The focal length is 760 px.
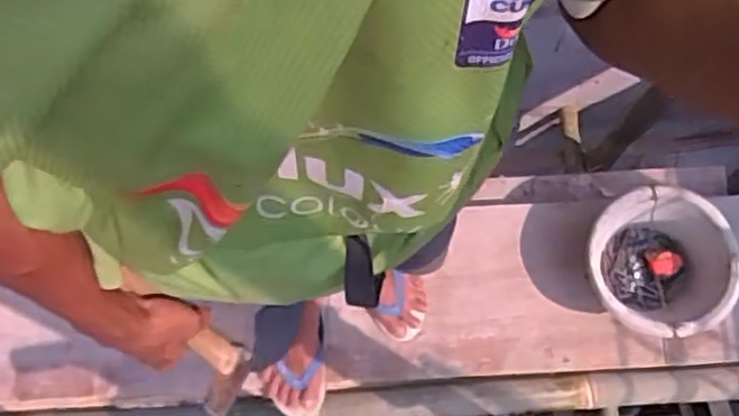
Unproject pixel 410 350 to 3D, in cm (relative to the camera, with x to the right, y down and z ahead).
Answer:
(7.9, 26.7, 144.3)

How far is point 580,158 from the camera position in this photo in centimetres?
227.1

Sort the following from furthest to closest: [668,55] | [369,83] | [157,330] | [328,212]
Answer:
1. [157,330]
2. [328,212]
3. [668,55]
4. [369,83]

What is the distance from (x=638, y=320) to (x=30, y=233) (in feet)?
3.427

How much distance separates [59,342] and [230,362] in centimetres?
76.8

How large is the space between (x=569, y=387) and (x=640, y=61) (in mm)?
1135

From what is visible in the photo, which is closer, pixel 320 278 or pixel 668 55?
pixel 668 55

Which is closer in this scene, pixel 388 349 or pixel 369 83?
pixel 369 83

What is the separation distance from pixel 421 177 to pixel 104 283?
1.035 feet

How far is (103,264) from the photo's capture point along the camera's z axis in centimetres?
58.0

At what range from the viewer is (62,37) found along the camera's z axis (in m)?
0.209

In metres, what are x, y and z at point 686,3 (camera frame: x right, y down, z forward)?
(0.157, -0.101, 0.363)

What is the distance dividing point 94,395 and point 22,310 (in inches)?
7.86

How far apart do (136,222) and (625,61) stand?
0.990 ft

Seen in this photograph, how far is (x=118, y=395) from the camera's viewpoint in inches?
57.41

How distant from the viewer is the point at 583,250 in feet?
4.972

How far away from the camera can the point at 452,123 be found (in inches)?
13.26

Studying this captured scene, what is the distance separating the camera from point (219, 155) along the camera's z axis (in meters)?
0.311

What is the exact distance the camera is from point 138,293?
0.657 metres

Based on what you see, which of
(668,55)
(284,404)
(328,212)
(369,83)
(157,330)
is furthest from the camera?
(284,404)

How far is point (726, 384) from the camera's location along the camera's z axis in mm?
1393

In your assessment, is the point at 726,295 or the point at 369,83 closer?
the point at 369,83

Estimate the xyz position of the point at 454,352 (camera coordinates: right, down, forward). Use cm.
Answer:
(16.2, 27.3, 144.7)
